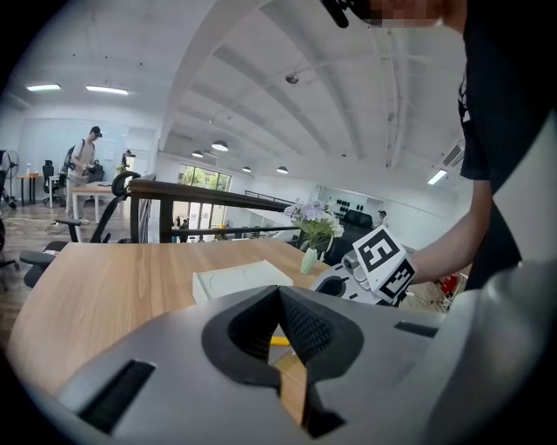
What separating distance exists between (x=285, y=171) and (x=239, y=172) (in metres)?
2.253

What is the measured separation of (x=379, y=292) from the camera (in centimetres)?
13.3

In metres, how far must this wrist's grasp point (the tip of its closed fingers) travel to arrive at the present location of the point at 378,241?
0.149

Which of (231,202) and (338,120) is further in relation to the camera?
(338,120)

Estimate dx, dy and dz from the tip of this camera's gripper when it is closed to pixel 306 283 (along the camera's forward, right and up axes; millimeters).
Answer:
(402, 107, -206)

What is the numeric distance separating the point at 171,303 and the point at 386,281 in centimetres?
44.4

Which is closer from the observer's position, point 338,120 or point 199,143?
point 338,120

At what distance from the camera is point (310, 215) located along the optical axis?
0.515 m

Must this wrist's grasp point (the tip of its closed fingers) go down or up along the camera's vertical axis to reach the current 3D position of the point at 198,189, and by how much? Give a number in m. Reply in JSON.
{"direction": "up", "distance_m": 0.214}

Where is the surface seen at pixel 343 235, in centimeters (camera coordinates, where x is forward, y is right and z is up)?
(161.1, 83.7, -17.4)

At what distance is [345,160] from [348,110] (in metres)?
2.948

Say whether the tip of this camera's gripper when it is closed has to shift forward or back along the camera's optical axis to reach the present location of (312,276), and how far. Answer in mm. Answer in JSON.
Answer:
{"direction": "forward", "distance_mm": 469}

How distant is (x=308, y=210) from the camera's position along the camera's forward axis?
20.69 inches

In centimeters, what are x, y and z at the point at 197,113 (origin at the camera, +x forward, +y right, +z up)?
(321.2, -269.2, 361.3)

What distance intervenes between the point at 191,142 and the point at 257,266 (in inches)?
279.68

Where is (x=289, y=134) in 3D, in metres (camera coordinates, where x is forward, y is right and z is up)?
(4.418, 0.387, 3.310)

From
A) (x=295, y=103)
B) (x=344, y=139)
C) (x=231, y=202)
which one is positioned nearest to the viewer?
(x=231, y=202)

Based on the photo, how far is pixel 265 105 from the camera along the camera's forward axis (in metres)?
2.988

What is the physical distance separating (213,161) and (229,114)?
2.738 meters

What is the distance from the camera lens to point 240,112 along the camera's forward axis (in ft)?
10.814

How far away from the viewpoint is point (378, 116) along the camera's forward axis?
7.181 ft

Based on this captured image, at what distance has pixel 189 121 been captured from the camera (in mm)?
3582

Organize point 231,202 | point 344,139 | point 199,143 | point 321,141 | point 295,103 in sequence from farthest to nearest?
point 199,143
point 321,141
point 344,139
point 295,103
point 231,202

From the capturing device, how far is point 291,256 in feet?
2.418

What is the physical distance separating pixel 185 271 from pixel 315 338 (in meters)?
0.478

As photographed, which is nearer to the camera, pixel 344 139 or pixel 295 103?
pixel 295 103

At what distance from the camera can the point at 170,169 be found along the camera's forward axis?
15.698 ft
